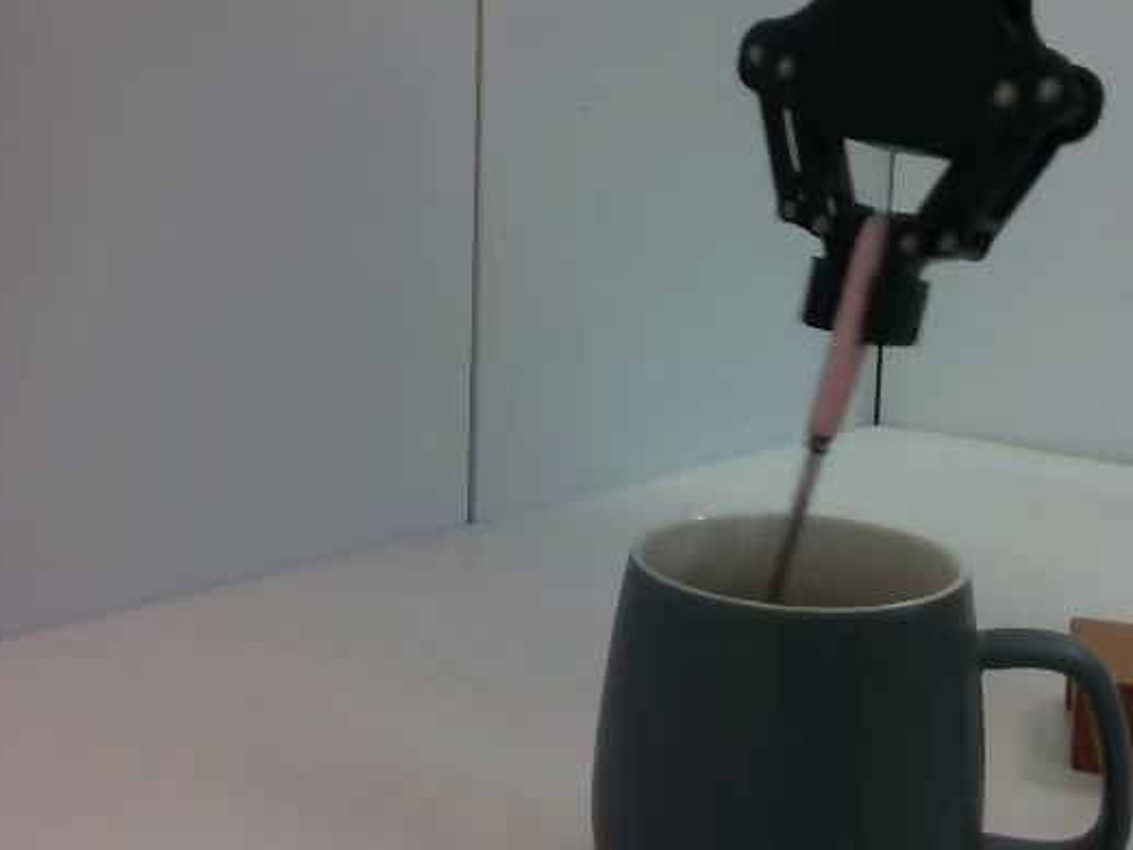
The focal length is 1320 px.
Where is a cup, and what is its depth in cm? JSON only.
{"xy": [814, 720], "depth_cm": 26.1}
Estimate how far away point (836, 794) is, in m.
0.260
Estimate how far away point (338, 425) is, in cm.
62.2
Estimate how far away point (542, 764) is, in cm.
41.9
